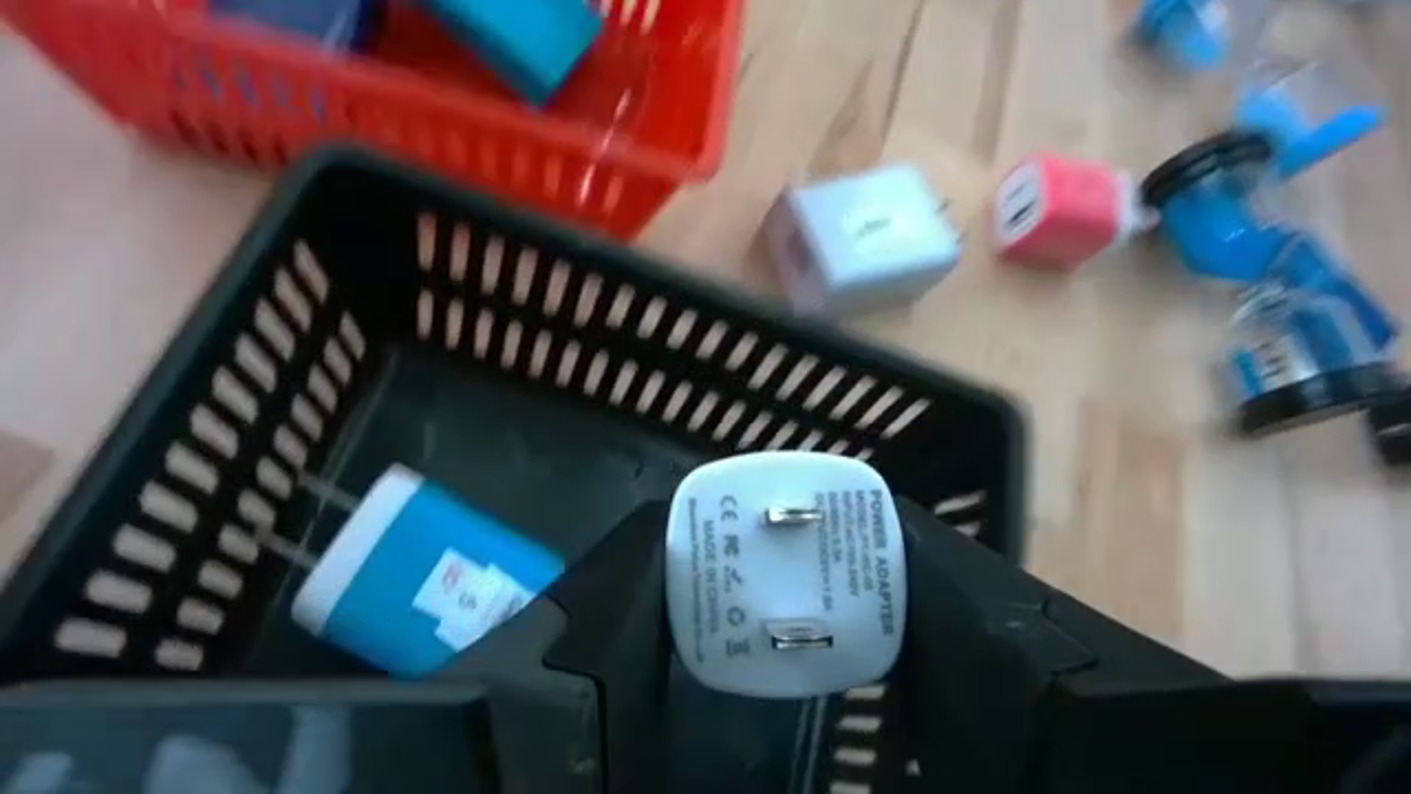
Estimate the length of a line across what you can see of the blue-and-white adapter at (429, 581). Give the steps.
True size: about 3.2 cm
Edge pixels: (379, 667), (473, 507)
Size in pixels = sqrt((473 - 379)^2 + (667 - 507)^2) = 186 px
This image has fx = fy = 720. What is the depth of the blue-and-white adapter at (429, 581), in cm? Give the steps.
Depth = focal length * true size / size in pixels = 720 * 3.2 / 186 = 12.4 cm
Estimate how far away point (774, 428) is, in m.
0.177
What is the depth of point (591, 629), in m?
0.066
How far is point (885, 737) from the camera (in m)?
0.150
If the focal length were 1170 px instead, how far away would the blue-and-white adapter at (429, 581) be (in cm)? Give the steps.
Depth = focal length * true size / size in pixels = 1170 * 3.2 / 186 = 20.1 cm
